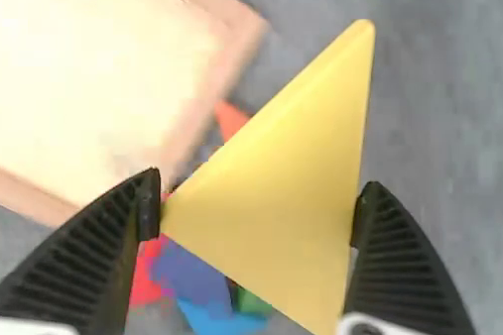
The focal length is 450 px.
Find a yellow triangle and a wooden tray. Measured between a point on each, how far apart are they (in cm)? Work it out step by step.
Yellow triangle: at (264, 212), depth: about 11.4 cm
Wooden tray: at (57, 58), depth: about 18.4 cm
Gap in the image plane: about 8.6 cm
Depth gap = 18.4 - 11.4 = 7.0 cm
Distance = sqrt(gap in the image plane^2 + depth gap^2) = sqrt(8.6^2 + 7.0^2) = 11.1 cm
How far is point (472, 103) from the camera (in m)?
0.218
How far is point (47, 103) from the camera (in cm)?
18.8
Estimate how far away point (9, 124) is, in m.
0.187
